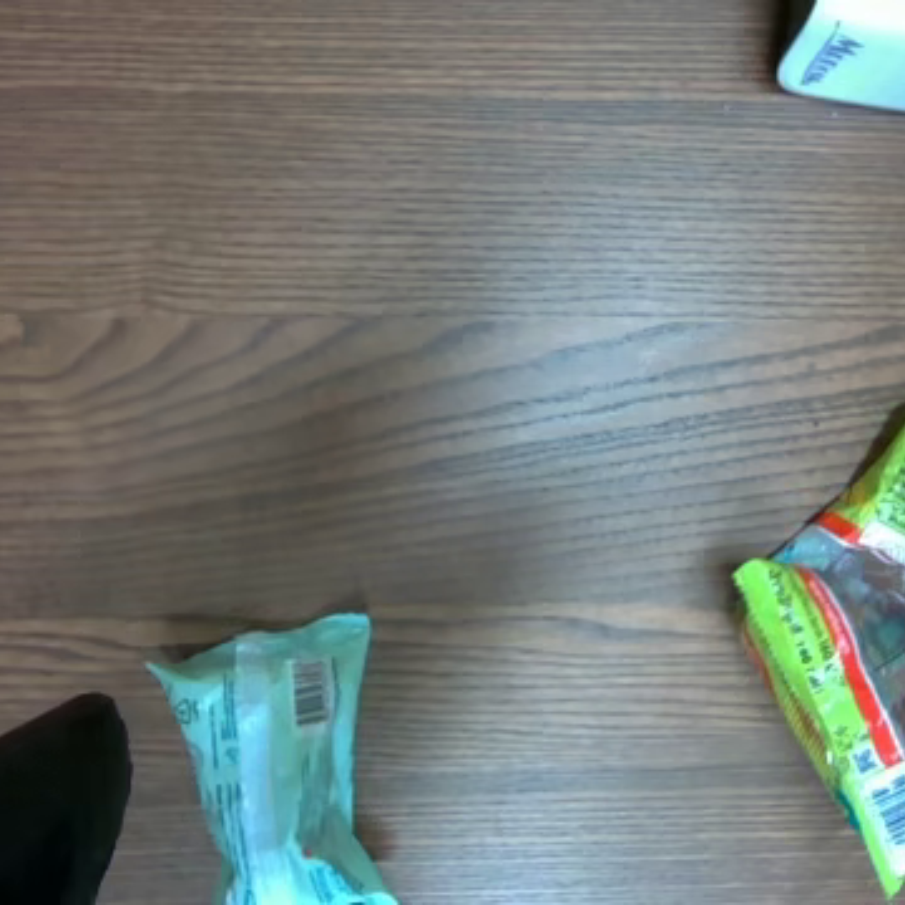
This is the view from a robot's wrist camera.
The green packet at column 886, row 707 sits 0.258 m from the gripper's fingertips.
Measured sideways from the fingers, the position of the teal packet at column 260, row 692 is 0.108 m to the left.
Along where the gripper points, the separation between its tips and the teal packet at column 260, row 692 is 0.166 m.
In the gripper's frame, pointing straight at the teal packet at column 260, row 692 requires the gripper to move down.
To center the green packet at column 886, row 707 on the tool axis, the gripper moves 0.130 m to the right and 0.150 m down.
